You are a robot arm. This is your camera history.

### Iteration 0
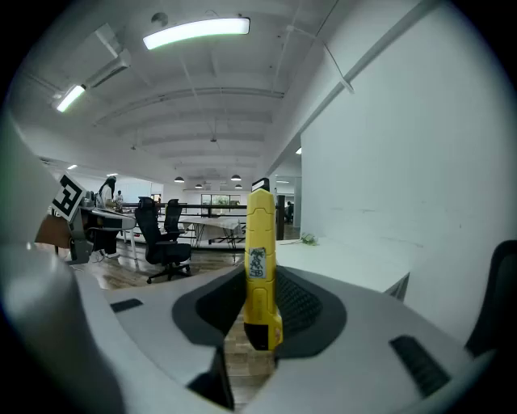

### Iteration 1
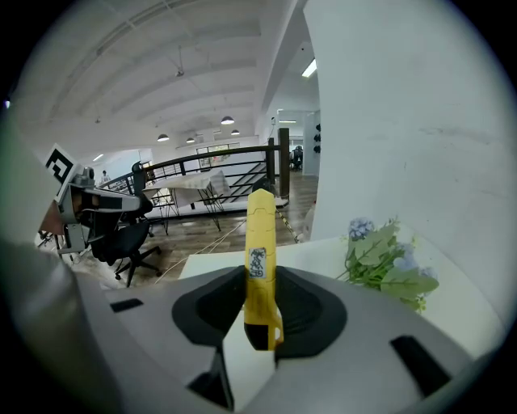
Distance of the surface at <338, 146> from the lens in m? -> 0.54
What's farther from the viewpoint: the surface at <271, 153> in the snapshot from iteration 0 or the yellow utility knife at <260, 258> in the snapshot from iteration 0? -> surface at <271, 153> in the snapshot from iteration 0
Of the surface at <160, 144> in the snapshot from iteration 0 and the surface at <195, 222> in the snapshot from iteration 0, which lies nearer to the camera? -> surface at <195, 222> in the snapshot from iteration 0
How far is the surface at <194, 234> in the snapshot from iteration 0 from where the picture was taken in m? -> 2.74
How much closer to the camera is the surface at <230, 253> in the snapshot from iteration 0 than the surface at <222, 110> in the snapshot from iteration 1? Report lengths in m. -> 1.60
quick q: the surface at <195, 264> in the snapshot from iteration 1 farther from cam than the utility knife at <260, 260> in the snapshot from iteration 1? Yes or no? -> Yes.
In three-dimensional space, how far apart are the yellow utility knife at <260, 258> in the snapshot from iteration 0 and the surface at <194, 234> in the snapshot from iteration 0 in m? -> 3.17
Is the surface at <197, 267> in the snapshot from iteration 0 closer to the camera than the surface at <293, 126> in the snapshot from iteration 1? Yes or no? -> Yes.
